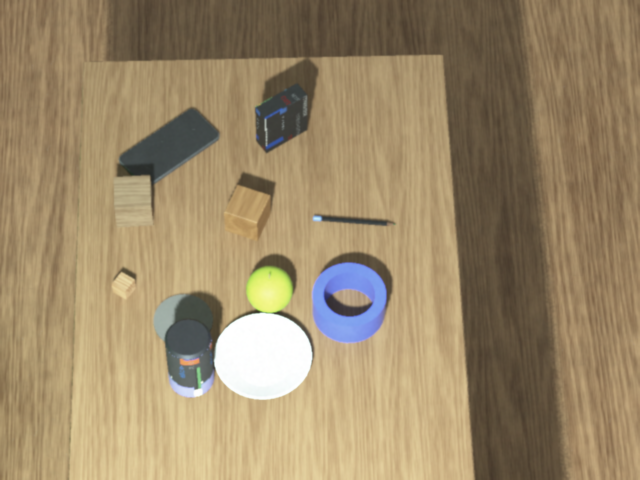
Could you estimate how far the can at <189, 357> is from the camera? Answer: 3.0 m
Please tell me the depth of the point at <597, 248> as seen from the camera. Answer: 4.0 m
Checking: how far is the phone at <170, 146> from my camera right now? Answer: 3.4 m
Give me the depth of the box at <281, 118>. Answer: 3.3 m
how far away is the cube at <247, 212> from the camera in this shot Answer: 3.2 m
